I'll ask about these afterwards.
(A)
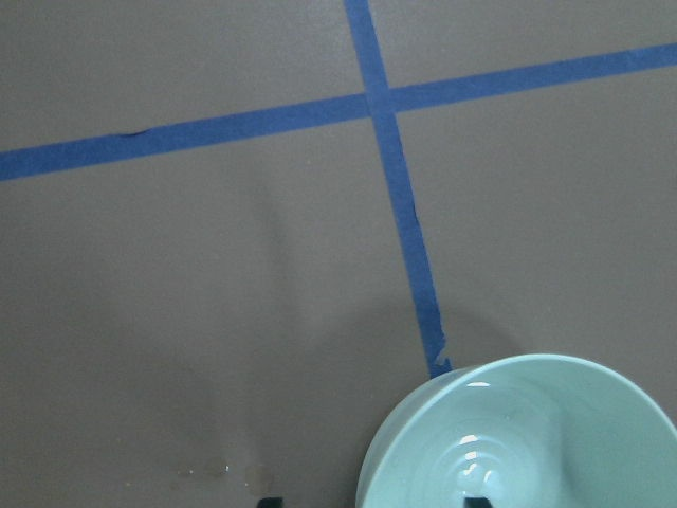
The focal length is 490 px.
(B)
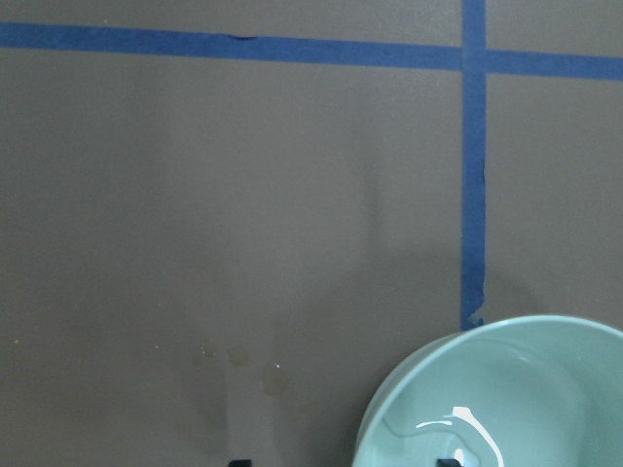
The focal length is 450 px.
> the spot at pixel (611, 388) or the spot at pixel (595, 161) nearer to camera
The spot at pixel (611, 388)
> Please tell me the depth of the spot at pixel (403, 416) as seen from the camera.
~171 millimetres
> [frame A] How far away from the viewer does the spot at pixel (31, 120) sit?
~173 millimetres
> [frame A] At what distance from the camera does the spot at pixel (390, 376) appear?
~193 millimetres
